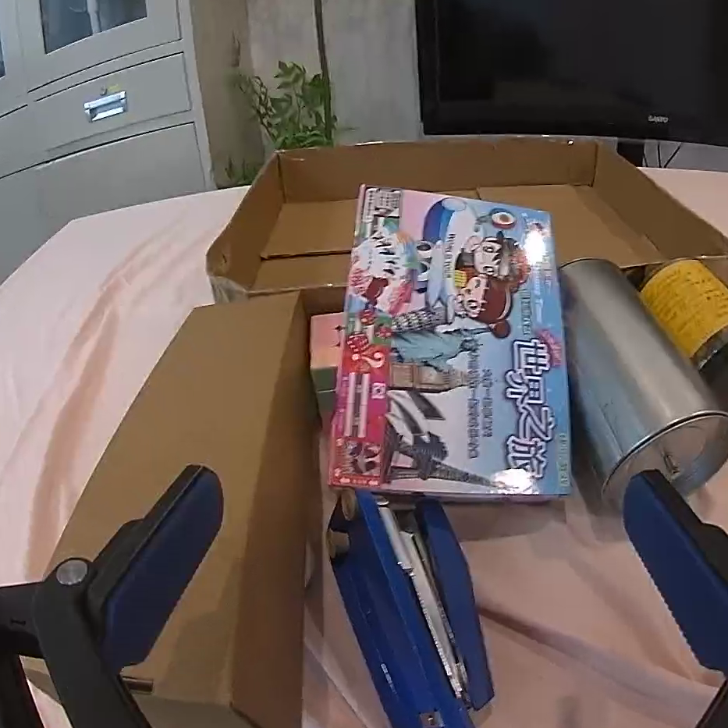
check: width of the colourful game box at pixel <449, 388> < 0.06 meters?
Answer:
No
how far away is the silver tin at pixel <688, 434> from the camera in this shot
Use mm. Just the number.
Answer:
217
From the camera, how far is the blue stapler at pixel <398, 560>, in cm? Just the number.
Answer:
20.3
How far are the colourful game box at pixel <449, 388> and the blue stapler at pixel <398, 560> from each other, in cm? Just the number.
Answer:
9.8
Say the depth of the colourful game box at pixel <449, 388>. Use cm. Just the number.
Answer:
26.2
